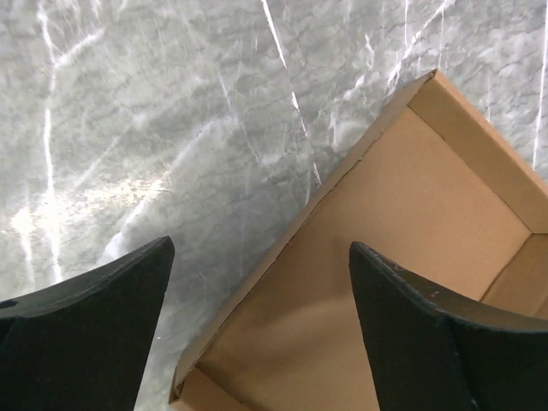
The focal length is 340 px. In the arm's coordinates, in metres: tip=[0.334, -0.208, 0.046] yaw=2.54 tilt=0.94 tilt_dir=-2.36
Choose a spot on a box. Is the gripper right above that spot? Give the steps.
Box: at (432, 188)
Going straight down, the gripper lands at: (248, 242)
Gap right in the image: about 0.114 m
Gap up in the image: about 0.032 m
Image right, in the arm's axes = (cos(yaw), sin(yaw)) = (cos(2.54), sin(2.54)) = (-0.824, 0.566)
Image up, in the arm's axes = (-sin(yaw), cos(yaw)) = (-0.566, -0.824)
Move = gap right * image right + gap up * image up = 0.114 * (-0.824, 0.566) + 0.032 * (-0.566, -0.824) = (-0.112, 0.038) m
New position = tip + move = (0.334, -0.208) + (-0.112, 0.038) = (0.222, -0.170) m
Distance to move = sqrt((-0.112)^2 + 0.038^2) = 0.118 m
Lined up (within 0.02 m)? 0.118 >= 0.02, so no
